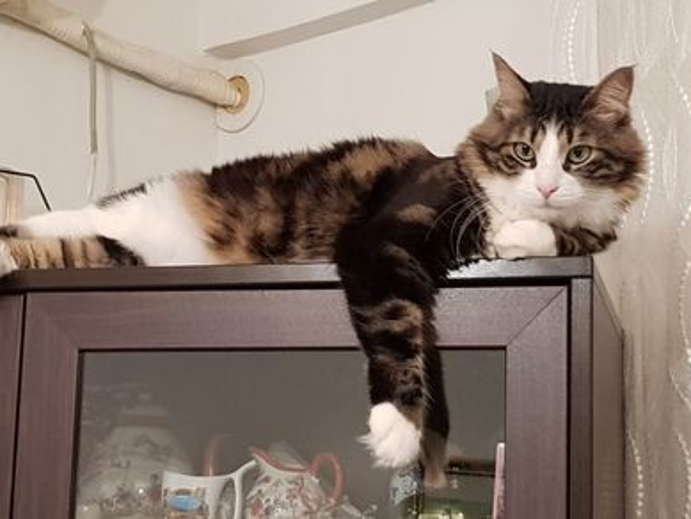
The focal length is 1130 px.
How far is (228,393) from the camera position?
102 centimetres

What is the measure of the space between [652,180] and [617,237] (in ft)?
0.45

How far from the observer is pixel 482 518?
3.04 feet

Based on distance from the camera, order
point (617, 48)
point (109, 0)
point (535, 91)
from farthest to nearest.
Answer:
point (109, 0) → point (617, 48) → point (535, 91)

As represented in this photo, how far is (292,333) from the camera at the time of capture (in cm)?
97

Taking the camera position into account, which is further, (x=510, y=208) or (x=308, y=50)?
(x=308, y=50)

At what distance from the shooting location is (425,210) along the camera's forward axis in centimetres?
101

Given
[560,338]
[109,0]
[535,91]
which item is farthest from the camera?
[109,0]

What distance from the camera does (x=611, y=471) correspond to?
41.6 inches

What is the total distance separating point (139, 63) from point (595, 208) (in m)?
0.94

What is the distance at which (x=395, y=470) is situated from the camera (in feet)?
3.10

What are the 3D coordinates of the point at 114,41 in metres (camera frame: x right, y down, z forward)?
(-0.35, -0.33, 1.73)

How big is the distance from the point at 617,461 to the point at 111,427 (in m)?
0.49

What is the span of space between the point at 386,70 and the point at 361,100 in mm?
60

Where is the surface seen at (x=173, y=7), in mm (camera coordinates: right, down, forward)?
(-281, -411, 1856)

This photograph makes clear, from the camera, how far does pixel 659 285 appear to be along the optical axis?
1198mm

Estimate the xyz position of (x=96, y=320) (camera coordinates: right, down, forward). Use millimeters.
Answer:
(-226, 56, 1033)

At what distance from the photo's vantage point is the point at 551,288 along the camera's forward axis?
0.89 meters

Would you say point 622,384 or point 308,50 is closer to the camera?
point 622,384

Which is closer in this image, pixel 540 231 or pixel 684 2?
pixel 540 231

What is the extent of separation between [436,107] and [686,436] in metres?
0.66

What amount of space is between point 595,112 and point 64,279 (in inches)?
20.0

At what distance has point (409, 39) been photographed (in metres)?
1.67
